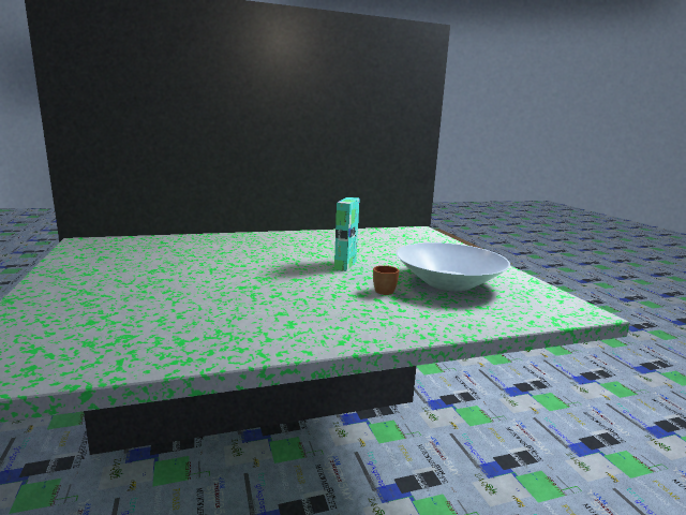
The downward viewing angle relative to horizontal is 17°.
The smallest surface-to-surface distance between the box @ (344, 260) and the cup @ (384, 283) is 10.9 cm.
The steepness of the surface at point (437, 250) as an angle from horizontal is 43°.
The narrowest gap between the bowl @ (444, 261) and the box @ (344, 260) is 10.4 cm.
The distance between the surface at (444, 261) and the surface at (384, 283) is 22.2 cm.
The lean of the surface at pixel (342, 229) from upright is 0°.
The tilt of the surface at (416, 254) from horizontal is 41°.
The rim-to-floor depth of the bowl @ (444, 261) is 4.9 cm.
